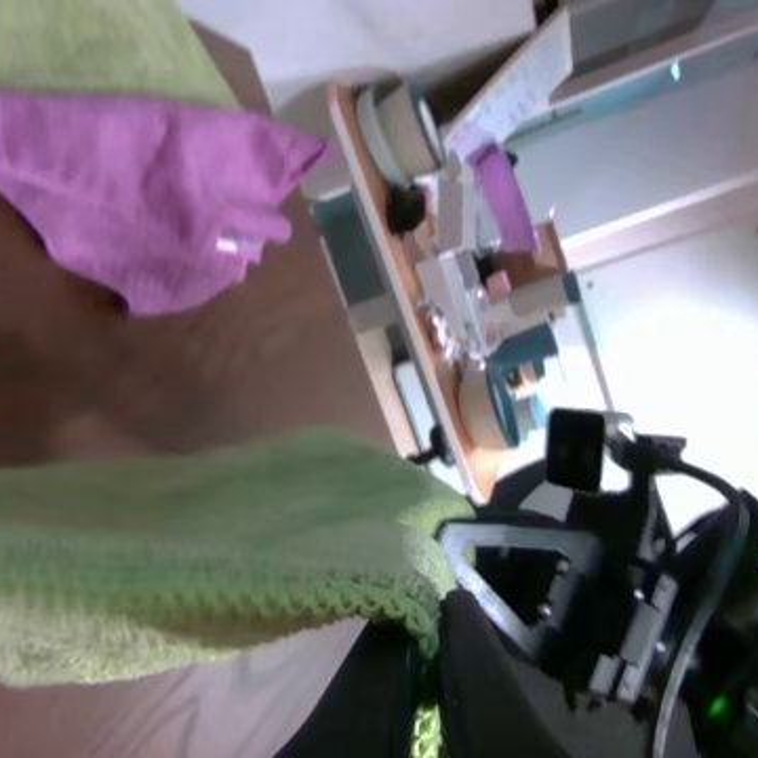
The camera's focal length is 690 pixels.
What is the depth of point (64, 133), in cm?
41.0
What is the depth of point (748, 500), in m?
0.35
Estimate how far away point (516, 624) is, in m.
0.30
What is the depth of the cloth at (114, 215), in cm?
44.6
